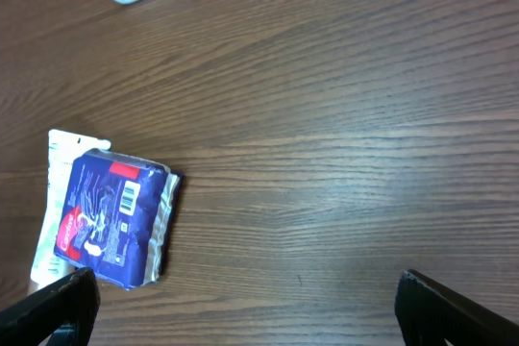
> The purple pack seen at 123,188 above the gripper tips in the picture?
Yes
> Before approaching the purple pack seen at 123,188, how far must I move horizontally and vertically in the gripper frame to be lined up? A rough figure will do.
Left 13 centimetres; down 8 centimetres
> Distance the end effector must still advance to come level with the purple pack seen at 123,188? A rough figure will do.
21 centimetres
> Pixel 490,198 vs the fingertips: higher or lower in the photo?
Higher
